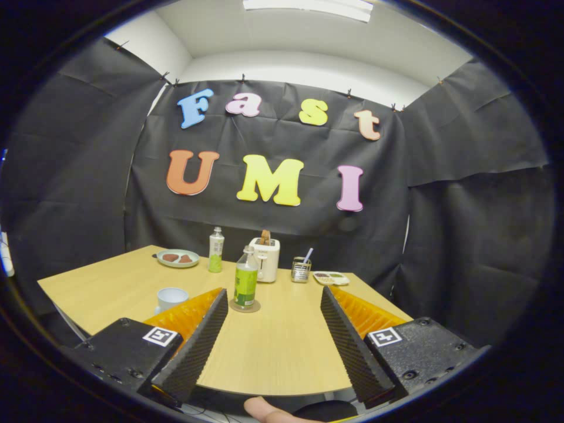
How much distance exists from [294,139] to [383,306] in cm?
107.4

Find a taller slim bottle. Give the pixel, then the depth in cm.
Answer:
(215, 250), 73.1 cm

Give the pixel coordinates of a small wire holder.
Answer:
[301, 269]

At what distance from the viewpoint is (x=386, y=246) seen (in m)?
1.005

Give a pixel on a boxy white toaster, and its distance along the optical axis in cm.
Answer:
(265, 259), 70.5 cm

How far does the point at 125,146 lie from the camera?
2.662 feet

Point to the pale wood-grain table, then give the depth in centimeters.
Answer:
[278, 346], 30.7 centimeters

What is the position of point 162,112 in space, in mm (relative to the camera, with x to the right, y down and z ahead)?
(-846, -823, 961)

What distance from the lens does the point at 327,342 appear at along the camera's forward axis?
32.9 cm

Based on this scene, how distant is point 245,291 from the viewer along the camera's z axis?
47.9 centimetres

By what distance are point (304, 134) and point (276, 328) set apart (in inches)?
44.35

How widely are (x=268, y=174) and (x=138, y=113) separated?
3.480 ft

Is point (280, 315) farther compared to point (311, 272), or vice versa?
point (311, 272)

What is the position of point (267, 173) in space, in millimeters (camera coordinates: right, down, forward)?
(-79, -242, 1037)

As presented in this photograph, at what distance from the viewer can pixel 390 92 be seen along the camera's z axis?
106.0 cm

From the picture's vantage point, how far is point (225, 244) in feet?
3.192

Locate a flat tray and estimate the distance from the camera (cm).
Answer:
[331, 278], 77.2 cm

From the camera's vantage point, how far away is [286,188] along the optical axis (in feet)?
3.392

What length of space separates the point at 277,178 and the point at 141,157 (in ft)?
2.984

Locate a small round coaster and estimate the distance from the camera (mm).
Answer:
[245, 306], 475 mm

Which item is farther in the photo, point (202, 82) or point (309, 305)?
point (202, 82)

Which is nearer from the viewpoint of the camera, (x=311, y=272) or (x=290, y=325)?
(x=290, y=325)

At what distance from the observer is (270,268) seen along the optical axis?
2.322ft
